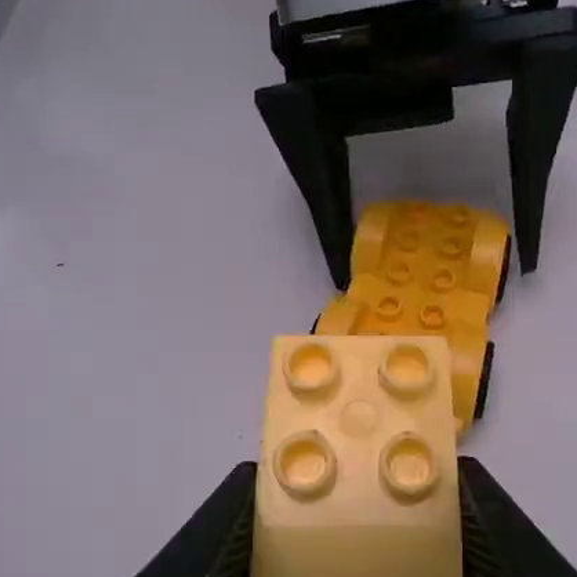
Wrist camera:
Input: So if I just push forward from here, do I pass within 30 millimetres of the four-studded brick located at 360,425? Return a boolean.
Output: true
